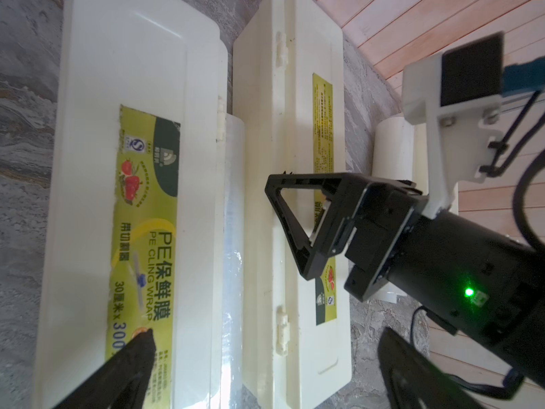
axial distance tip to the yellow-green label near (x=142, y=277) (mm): 25
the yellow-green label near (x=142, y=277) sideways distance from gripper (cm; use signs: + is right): -6
